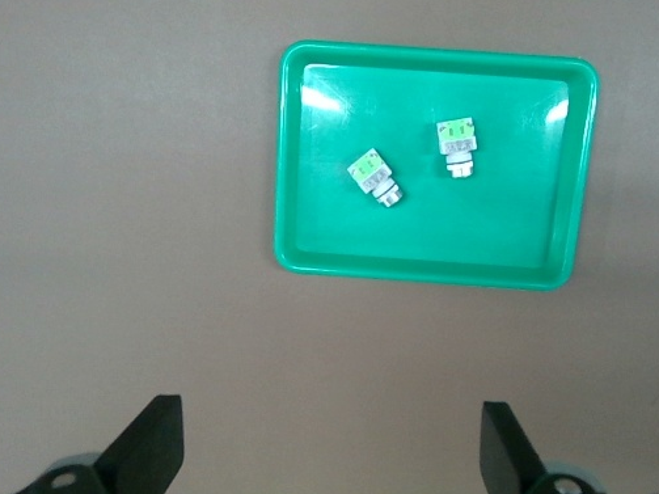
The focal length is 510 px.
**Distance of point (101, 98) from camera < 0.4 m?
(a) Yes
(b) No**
(b)

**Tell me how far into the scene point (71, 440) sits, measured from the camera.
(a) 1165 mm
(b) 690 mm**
(b)

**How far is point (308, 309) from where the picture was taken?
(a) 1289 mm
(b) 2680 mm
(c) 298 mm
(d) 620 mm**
(d)

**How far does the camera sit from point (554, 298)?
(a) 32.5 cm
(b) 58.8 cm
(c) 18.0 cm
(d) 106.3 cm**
(b)

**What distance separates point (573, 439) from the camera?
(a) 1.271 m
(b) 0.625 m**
(b)

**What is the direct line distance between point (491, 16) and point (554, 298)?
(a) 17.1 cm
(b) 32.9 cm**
(b)

